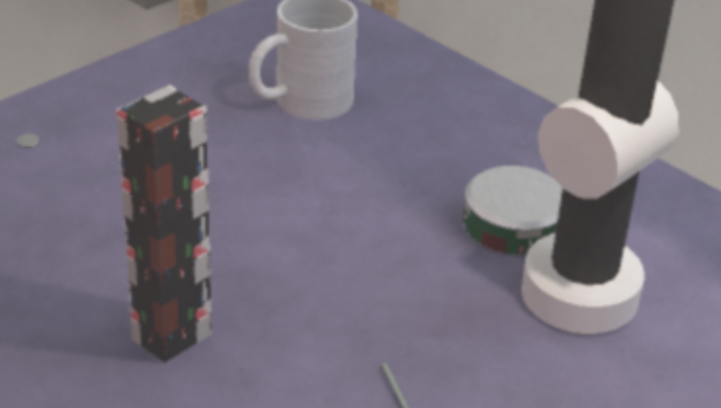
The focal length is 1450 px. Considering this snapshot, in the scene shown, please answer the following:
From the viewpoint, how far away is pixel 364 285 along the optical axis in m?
1.120

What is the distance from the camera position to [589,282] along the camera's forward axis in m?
1.074

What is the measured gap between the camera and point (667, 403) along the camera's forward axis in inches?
40.48

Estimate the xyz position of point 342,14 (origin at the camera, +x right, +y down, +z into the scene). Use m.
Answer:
(-0.015, -0.169, 1.305)

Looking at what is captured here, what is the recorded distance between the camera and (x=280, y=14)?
4.168 ft

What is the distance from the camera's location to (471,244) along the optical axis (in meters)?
1.168

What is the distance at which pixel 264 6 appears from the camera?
1.464 m

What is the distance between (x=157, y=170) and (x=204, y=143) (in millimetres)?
40

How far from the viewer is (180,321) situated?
1.033m

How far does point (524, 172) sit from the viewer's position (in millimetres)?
1192

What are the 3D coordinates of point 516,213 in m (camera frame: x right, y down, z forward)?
(0.124, 0.008, 1.146)

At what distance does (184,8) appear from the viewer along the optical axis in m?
2.744

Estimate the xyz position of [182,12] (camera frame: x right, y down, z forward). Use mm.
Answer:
(-329, -356, 2751)
